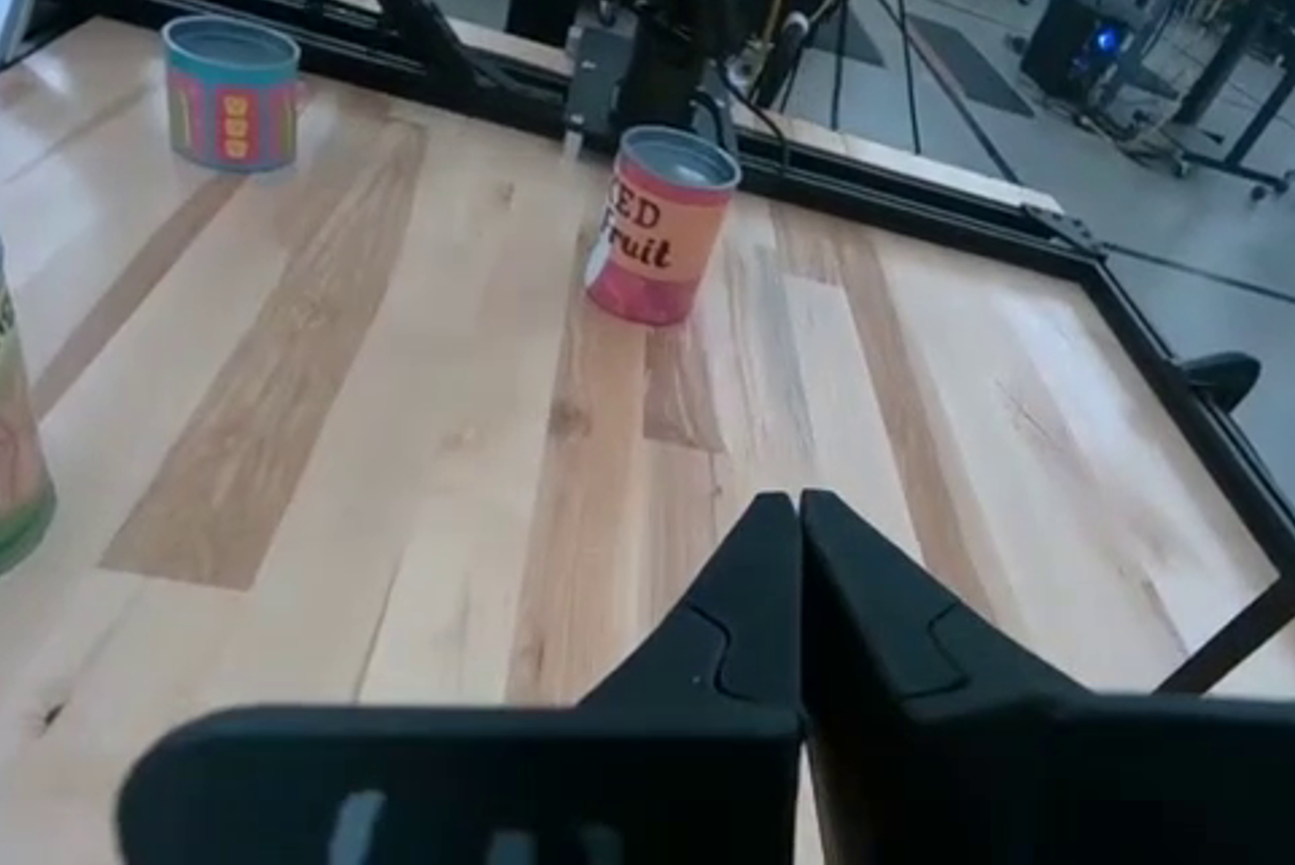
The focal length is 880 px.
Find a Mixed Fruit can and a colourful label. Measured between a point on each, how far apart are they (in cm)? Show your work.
Mixed Fruit can: at (666, 225), depth ≈ 43.2 cm
Colourful label: at (232, 101), depth ≈ 43.9 cm
Offset across the image ≈ 22.9 cm
Depth offset = 43.9 - 43.2 = 0.7 cm
Distance = √(offset across the image² + depth offset²) = √(22.9² + 0.7²) = 22.9 cm
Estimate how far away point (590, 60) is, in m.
0.648
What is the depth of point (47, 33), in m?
0.508
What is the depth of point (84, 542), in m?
0.276
